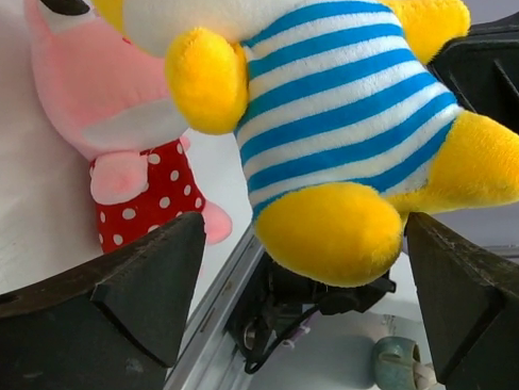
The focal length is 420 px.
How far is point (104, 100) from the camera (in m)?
0.238
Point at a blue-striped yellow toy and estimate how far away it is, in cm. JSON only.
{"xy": [300, 65], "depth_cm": 12.4}
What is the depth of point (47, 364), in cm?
6.4
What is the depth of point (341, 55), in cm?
12.4
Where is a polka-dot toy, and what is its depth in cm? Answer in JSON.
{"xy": [172, 193], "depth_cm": 29.0}
